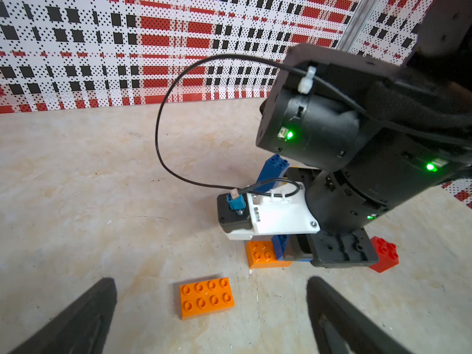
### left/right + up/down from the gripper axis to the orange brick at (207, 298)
left 0.2 cm; down 14.3 cm

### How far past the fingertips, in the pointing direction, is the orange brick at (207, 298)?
8.8 cm

